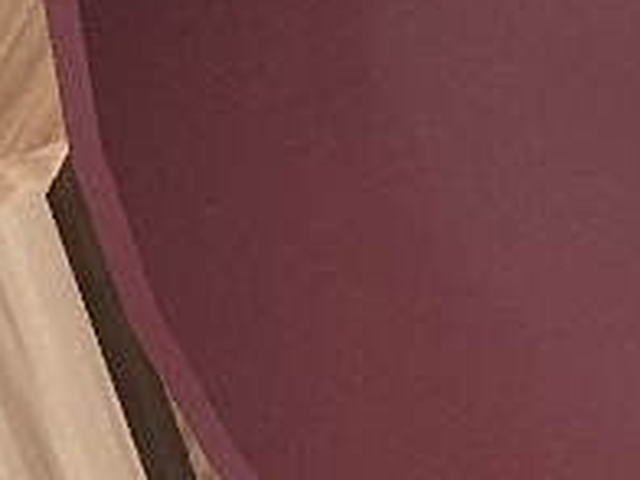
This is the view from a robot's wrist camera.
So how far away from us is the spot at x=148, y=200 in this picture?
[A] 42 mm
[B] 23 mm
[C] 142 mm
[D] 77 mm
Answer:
C
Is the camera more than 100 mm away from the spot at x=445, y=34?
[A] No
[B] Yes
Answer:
B
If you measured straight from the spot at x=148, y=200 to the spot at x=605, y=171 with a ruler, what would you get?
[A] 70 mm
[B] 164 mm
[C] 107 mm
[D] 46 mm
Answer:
A
